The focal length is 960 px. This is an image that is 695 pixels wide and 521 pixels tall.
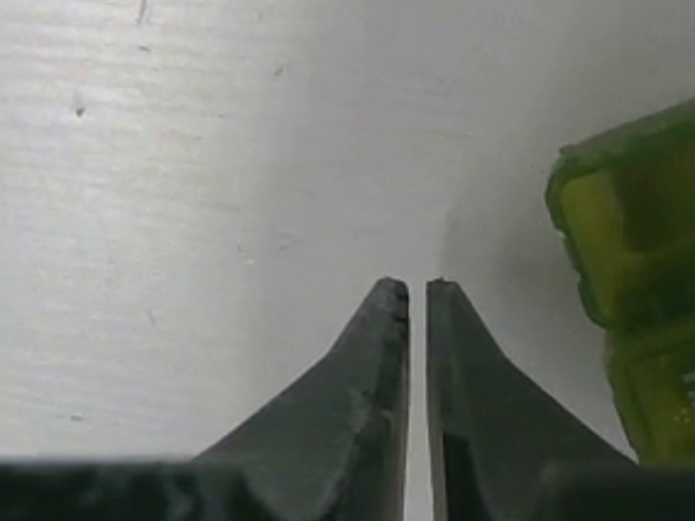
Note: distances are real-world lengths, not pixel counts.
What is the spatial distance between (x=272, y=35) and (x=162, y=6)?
0.019 m

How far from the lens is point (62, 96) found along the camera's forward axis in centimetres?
17.0

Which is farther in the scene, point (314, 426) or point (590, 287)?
point (590, 287)

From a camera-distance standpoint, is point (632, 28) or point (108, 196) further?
point (108, 196)

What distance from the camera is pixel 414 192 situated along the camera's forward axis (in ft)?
0.552

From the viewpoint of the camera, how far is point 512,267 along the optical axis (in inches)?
6.71

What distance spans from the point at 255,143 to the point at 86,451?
0.235 feet

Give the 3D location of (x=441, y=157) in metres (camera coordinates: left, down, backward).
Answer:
(-0.017, -0.018, -0.166)

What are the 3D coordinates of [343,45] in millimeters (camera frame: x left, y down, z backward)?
(0, -37, -161)

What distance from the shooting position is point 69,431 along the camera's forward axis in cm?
19.2

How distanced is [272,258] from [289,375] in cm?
2.3

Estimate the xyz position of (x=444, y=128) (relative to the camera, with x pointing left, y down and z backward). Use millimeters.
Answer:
(-17, -23, -164)

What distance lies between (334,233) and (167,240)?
1.20 inches

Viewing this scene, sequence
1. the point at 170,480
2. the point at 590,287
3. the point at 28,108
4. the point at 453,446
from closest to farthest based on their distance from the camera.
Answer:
1. the point at 170,480
2. the point at 453,446
3. the point at 590,287
4. the point at 28,108

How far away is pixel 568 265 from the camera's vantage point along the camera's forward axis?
0.555 ft

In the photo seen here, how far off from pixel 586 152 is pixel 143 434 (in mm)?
101

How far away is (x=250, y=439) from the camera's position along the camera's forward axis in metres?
0.089

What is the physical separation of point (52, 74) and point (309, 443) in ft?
0.354

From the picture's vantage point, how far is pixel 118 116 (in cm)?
17.0

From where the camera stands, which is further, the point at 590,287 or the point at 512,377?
the point at 590,287

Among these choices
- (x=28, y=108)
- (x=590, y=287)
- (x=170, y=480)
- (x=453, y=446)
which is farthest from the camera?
(x=28, y=108)

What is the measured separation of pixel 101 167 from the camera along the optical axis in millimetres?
174

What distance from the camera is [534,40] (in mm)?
157
